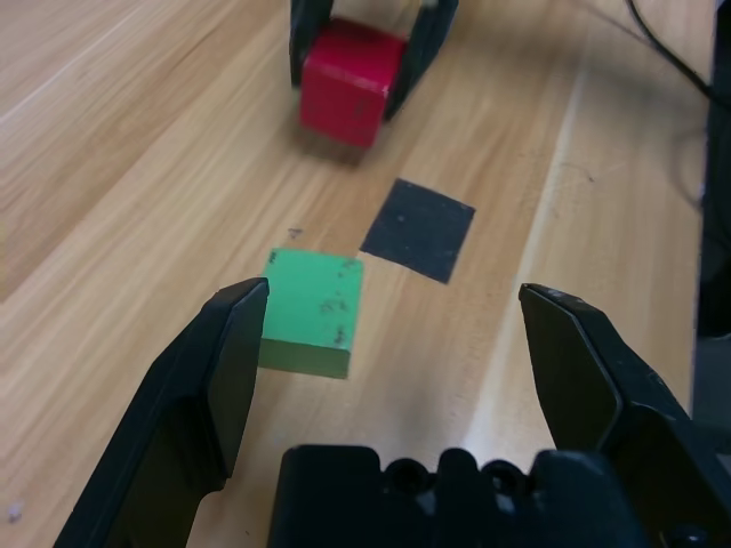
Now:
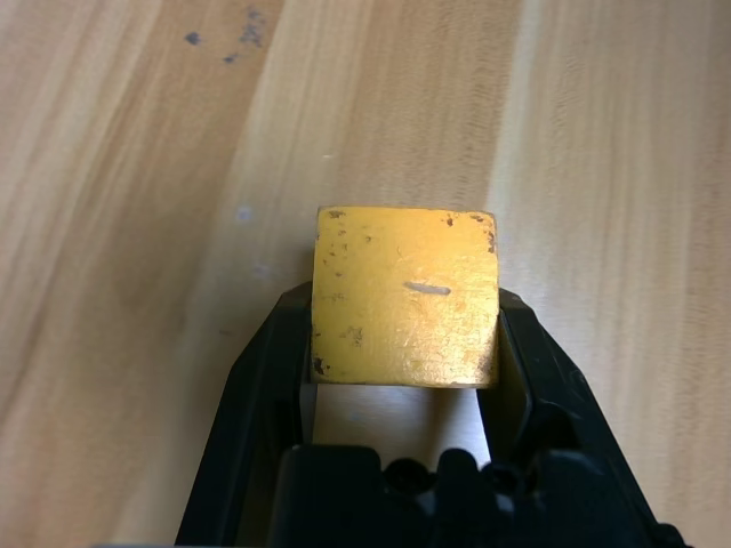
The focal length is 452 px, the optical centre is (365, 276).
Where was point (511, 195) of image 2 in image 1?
hidden
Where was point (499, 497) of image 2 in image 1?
on the gripper
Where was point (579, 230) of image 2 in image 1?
hidden
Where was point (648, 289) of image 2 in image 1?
out of view
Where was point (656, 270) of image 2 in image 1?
out of view
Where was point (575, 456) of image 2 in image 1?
on the gripper
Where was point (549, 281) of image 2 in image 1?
out of view
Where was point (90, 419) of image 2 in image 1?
out of view
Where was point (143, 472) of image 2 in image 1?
out of view
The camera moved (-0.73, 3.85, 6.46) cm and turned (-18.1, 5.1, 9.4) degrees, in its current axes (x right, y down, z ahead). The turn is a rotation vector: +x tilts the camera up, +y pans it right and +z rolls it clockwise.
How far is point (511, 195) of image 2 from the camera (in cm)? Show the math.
Same point in image 1: hidden, so can't triangulate
Depth ≈ 13.4 cm
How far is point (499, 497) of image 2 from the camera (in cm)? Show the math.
Same point in image 1: it moves with the camera, so can't triangulate
Depth ≈ 5.9 cm
